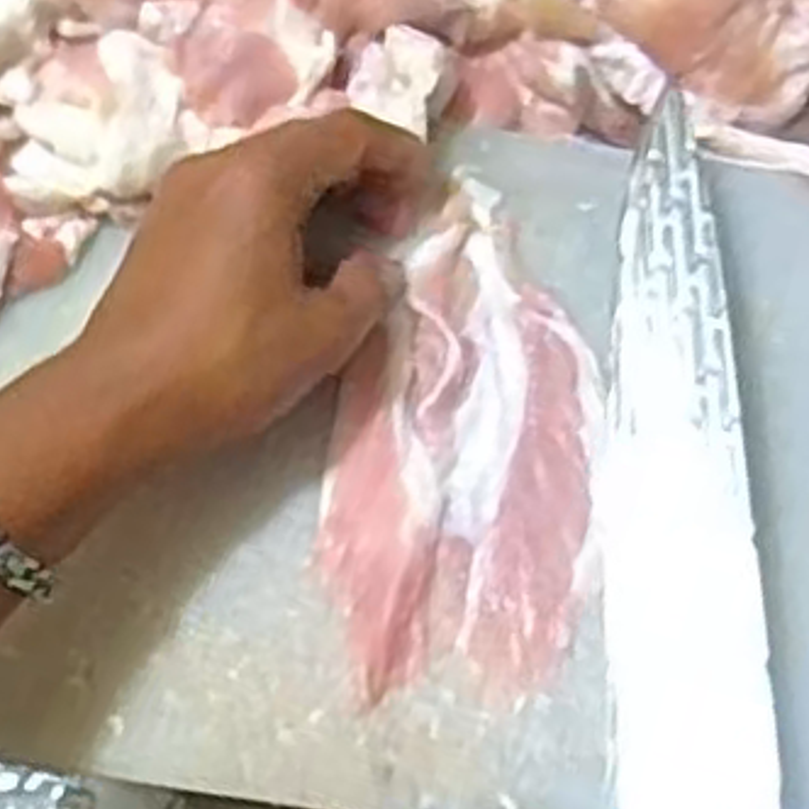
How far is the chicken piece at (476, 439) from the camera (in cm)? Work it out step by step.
Edge pixels: (460, 175), (416, 673)
True size ≈ 16.0 cm
Size in pixels = √((460 - 416)² + (673 - 175)²) = 500 px
Focal length ≈ 1440 px
Depth = focal length · true size / size in pixels = 1440 · 16.0 / 500 = 46.1 cm
